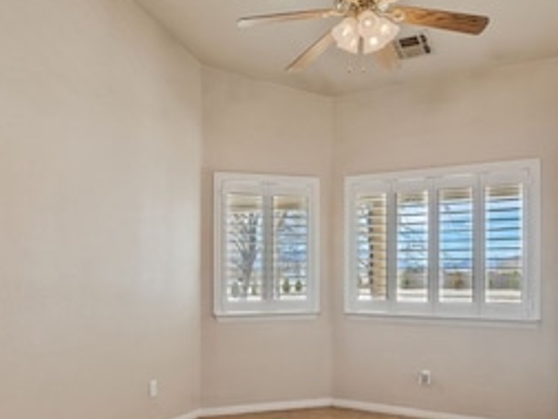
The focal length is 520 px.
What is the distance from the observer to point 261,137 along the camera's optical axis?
4880mm

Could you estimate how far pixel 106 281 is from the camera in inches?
139

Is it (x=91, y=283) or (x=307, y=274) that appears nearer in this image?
(x=91, y=283)

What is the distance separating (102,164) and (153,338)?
4.43ft

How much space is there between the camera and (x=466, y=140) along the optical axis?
449 centimetres

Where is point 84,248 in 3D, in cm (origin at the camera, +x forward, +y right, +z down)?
(339, -126, 28)

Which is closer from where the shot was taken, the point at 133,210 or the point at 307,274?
the point at 133,210

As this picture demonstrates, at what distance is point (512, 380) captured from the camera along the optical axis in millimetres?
4023

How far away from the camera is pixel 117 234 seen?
3661 mm

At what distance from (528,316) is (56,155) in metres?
3.65

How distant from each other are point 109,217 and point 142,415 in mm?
1505

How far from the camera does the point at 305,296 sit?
15.7 ft

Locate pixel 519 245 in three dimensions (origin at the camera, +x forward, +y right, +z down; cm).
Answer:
(418, 197, 33)

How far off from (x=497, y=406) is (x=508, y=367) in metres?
0.35

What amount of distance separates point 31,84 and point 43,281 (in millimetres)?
1141

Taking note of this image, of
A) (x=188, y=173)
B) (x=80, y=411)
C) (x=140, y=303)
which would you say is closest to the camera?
(x=80, y=411)

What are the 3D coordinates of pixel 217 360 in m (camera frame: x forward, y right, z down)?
(4.47, -0.55, 1.38)

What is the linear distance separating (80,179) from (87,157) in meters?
0.16

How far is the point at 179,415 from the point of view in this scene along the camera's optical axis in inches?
162

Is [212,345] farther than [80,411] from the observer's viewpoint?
Yes

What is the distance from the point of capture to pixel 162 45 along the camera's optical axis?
4.29 metres

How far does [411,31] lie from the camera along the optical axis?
3.92 meters

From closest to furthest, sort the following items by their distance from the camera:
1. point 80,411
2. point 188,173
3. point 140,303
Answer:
point 80,411, point 140,303, point 188,173
